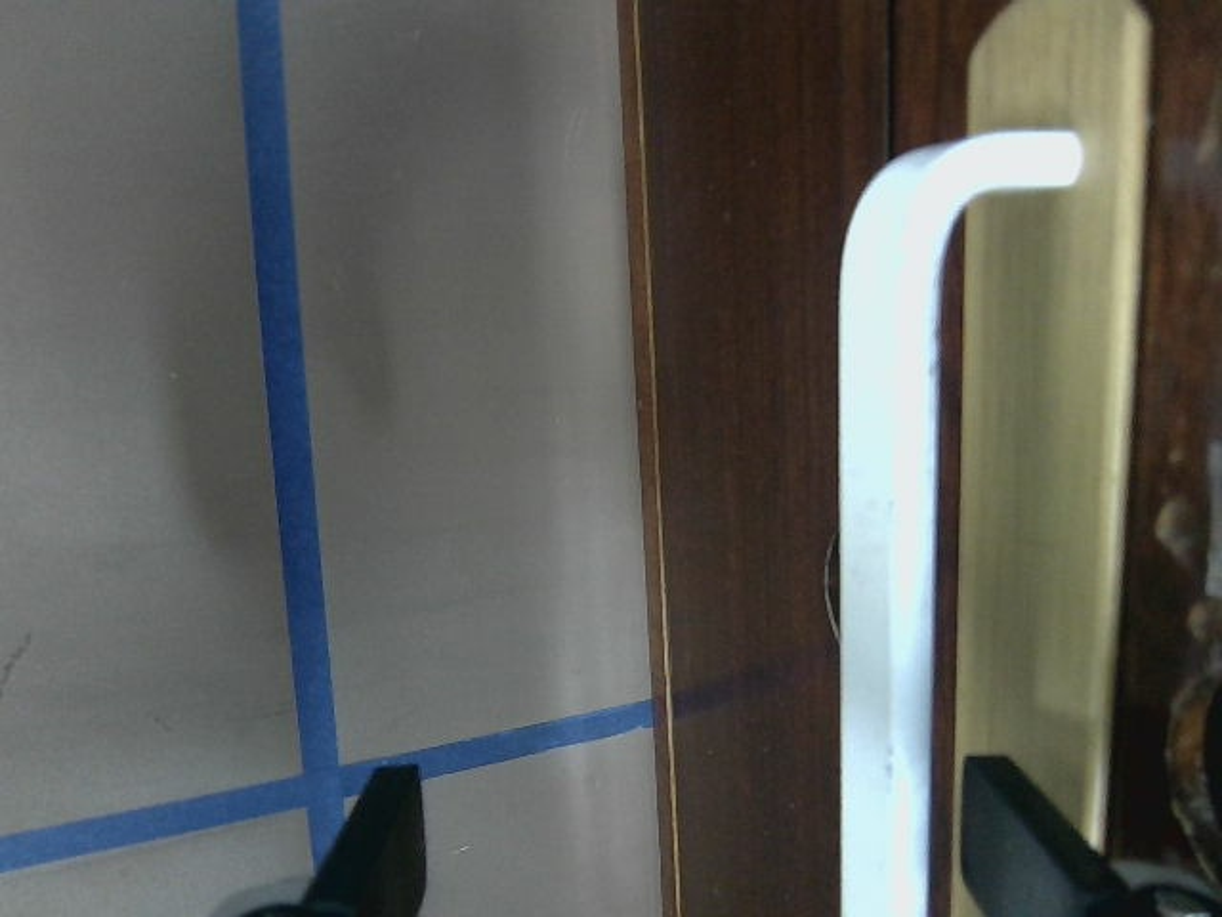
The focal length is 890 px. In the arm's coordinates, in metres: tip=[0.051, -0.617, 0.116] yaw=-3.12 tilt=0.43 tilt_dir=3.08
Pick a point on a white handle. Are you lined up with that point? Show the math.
White handle: at (888, 572)
Where the gripper would land: (497, 602)
Gap right in the image ≈ 0.014 m
Gap up in the image ≈ 0.047 m
Image right, in the arm's axes = (cos(yaw), sin(yaw)) = (cos(-3.12), sin(-3.12)) = (-1.000, -0.022)
Image up, in the arm's axes = (-sin(yaw), cos(yaw)) = (0.022, -1.000)
Move = gap right × image right + gap up × image up = 0.014 × (-1.000, -0.022) + 0.047 × (0.022, -1.000) = (-0.013, -0.047) m
New position = tip + move = (0.051, -0.617) + (-0.013, -0.047) = (0.038, -0.664) m
Length of the move = √((-0.013)² + (-0.047)²) = 0.049 m
Lined up (within 0.02 m)? 0.049 ≥ 0.02, so no
